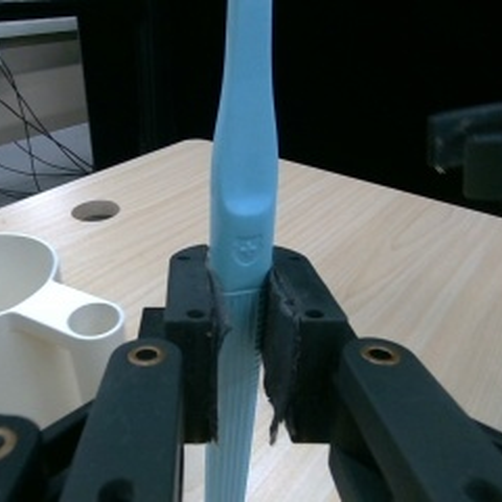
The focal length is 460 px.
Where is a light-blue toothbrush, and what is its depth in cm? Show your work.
Location: (241, 224)
Opposite edges: (210, 249), (273, 252)
Apparent size = √((273 − 210)² + (252 − 249)²) = 63 px
True size ≈ 1.1 cm
Distance = focal length × true size / apparent size = 460 × 1.1 / 63 = 8.0 cm
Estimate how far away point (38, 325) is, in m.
0.17
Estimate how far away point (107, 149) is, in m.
1.52
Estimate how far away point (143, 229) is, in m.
0.43
